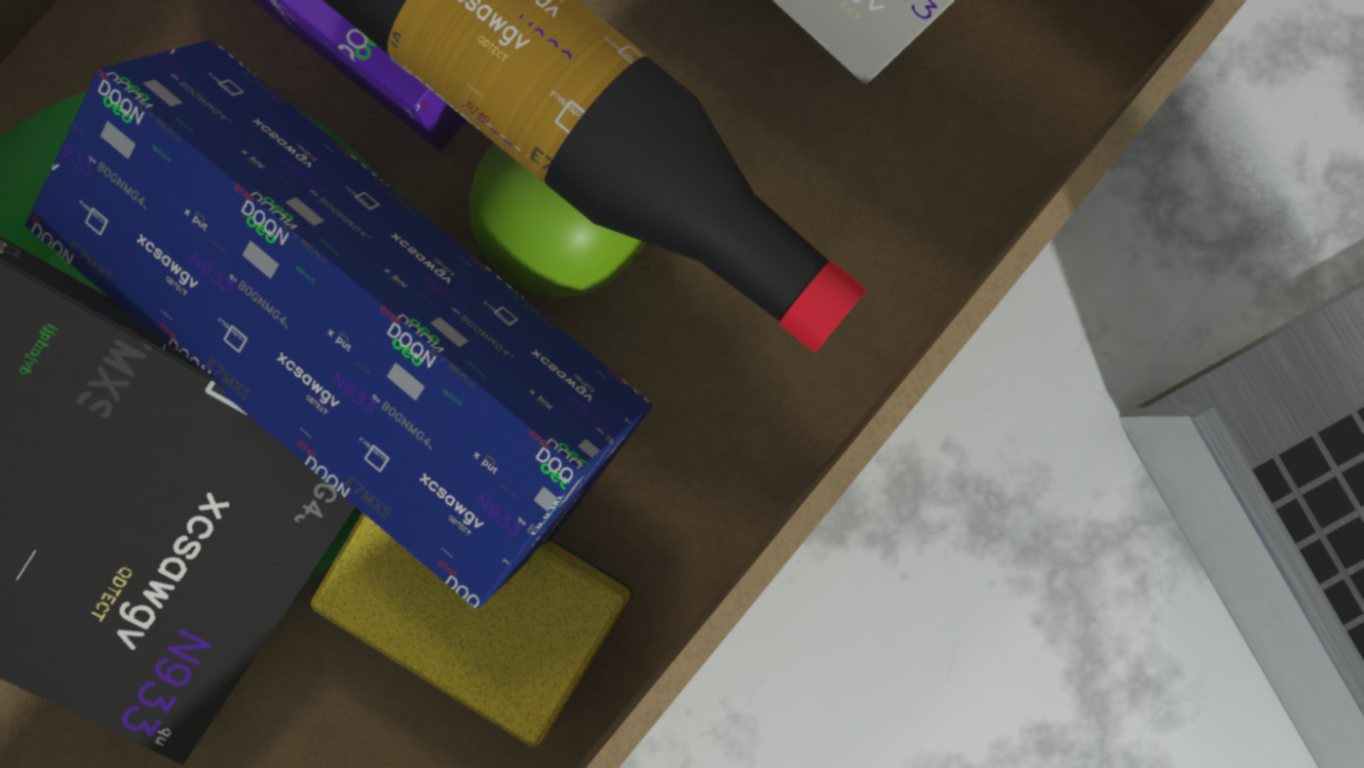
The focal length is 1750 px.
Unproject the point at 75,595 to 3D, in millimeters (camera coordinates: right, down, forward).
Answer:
(-231, 80, 665)

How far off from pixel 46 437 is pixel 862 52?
340mm

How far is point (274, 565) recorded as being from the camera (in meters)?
0.678

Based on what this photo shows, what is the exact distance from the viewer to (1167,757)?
72.4 cm

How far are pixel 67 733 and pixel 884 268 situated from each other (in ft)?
1.287

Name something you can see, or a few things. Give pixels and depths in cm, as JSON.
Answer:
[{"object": "sponge", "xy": [489, 645], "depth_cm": 68.0}]

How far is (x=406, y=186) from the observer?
0.746 meters

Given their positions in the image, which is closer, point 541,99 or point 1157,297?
point 541,99

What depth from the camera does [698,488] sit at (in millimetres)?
733

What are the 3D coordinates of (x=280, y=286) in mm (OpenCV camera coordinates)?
(-145, -35, 629)

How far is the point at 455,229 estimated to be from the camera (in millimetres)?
745

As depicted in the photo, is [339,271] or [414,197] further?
[414,197]

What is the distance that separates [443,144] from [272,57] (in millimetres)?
85

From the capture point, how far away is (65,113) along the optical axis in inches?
28.89

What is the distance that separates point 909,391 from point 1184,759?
0.225 m

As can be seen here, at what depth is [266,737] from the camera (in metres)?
0.723

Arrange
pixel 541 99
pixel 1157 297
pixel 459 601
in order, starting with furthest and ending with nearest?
pixel 1157 297 > pixel 459 601 > pixel 541 99

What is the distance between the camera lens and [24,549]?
65.5cm
